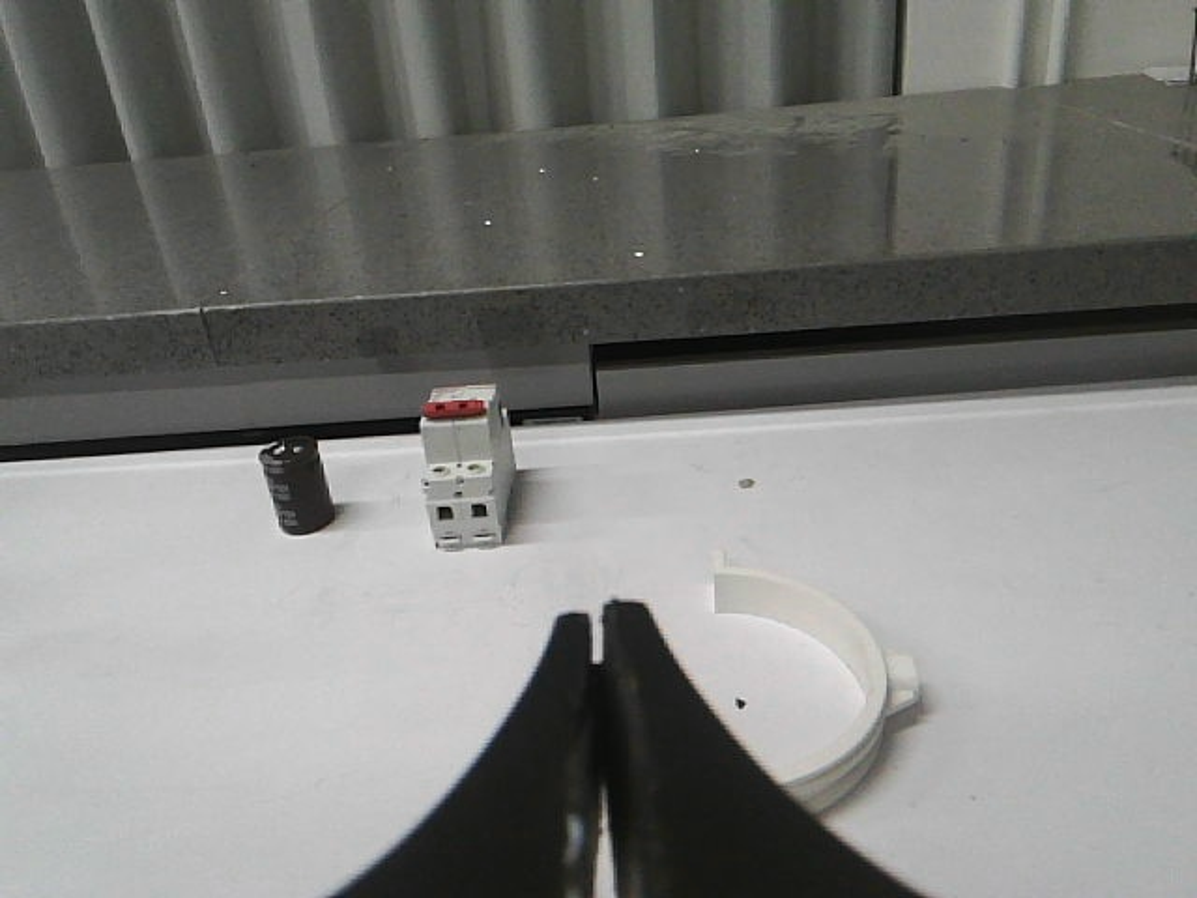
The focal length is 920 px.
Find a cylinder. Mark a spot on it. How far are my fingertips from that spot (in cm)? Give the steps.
Where the fingertips would meet: at (616, 680), depth: about 11.7 cm
Cylinder: at (292, 468), depth: about 48.7 cm
Forward = object depth - fingertip depth = 48.7 - 11.7 = 37.0 cm
Right of the fingertips: about -16.1 cm
Down from the fingertips: about -1.0 cm
Straight-line distance = sqrt(forward^2 + right^2 + down^2) = sqrt(37.0^2 + (-16.1)^2 + (-1.0)^2) = 40.4 cm
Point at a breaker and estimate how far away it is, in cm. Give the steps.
Pixel: (462, 425)
Edge pixels: (466, 386), (471, 545)
Size in the image = sqrt((471 - 466)^2 + (545 - 386)^2) = 159 px
Actual size: about 8.3 cm
Depth = focal length * actual size / size in the image = 920 * 8.3 / 159 = 48.0 cm
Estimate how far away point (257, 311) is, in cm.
54.8
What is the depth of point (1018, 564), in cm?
42.6
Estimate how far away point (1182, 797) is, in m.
0.31
